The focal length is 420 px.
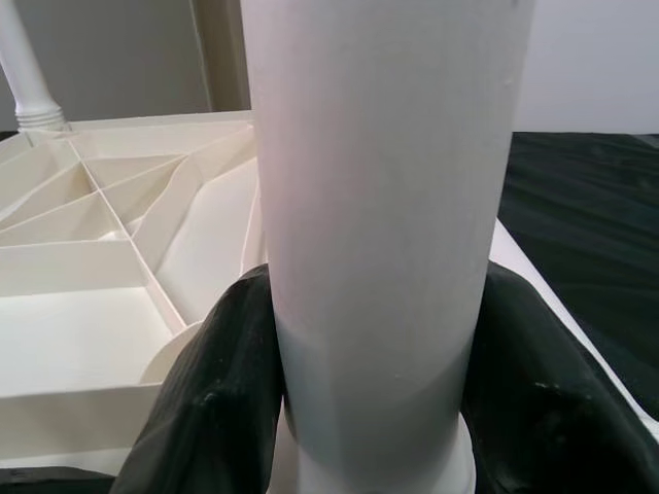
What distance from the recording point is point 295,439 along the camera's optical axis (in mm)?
77

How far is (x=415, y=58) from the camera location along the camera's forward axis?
0.166 feet

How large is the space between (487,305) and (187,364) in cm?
4.7

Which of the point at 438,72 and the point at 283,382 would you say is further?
the point at 283,382

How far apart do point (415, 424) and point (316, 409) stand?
16mm

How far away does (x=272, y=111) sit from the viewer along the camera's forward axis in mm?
56

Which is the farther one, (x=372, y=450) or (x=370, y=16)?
(x=372, y=450)

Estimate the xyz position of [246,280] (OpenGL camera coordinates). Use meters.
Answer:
(-0.015, -0.007, -0.076)

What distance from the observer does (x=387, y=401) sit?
0.065 meters

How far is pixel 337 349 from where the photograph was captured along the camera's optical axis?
6.2 centimetres

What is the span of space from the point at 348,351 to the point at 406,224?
21 millimetres

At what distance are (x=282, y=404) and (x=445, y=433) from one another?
0.097 feet

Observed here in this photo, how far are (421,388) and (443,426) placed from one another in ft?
0.042

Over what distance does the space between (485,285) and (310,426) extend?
39 millimetres

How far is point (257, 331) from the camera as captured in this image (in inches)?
2.51

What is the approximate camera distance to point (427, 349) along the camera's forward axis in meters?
0.062

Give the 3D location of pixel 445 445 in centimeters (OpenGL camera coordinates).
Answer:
(2.1, -3.7, -7.5)

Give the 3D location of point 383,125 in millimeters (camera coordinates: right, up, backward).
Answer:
(7, 14, -52)

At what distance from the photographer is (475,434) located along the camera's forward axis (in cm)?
7.1

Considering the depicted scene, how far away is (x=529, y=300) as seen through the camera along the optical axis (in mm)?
65
